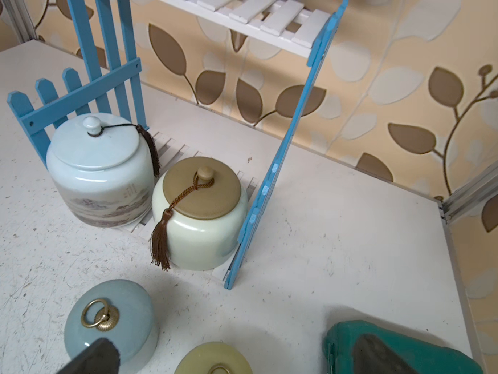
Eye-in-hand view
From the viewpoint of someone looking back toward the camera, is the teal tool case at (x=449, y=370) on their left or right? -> left
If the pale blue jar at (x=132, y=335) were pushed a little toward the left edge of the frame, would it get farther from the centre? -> yes
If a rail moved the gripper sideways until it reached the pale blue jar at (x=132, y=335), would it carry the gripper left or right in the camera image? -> left
